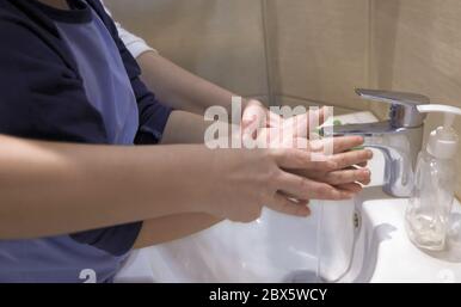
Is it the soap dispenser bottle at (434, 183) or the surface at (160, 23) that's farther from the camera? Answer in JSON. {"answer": "surface at (160, 23)"}
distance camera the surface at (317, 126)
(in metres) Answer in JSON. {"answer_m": 0.718}
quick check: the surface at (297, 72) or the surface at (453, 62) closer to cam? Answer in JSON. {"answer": "surface at (453, 62)"}
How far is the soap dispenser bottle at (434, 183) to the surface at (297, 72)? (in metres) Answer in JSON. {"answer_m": 0.372}
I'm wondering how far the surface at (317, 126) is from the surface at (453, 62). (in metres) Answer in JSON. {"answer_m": 0.177}
